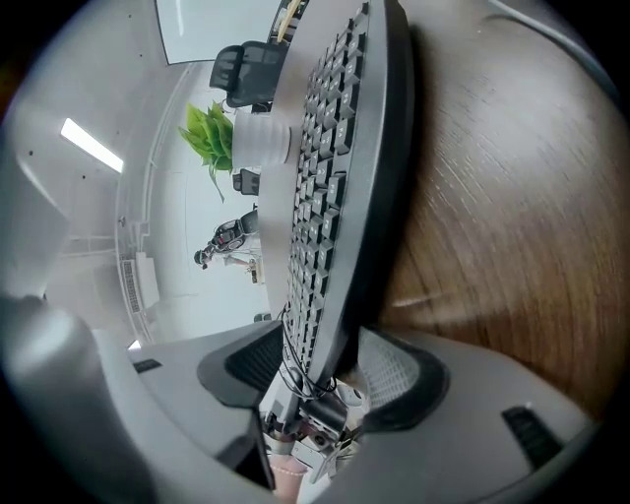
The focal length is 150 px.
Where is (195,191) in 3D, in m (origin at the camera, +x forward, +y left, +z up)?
(2.406, 2.554, 1.238)

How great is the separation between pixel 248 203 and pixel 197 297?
2291mm

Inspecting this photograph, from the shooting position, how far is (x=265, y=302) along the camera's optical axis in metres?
3.18

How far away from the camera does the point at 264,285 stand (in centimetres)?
315.0

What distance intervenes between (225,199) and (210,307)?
232.4 cm

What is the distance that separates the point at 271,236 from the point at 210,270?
302.4cm

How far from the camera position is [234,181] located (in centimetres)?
234.2

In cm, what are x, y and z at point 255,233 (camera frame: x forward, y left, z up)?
(175.2, 79.8, 22.2)

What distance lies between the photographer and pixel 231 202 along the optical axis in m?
2.75

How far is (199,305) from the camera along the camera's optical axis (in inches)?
100.40

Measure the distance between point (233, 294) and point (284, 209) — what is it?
3.29m

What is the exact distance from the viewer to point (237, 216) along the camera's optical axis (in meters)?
2.83

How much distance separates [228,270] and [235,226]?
1.59 m

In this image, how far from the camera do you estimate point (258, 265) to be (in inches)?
79.24

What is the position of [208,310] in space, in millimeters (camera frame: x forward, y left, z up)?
(2635, 2397, -1268)

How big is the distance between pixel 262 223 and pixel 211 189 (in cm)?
287.9

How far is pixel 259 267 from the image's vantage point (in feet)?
6.51

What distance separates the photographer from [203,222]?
2547 millimetres
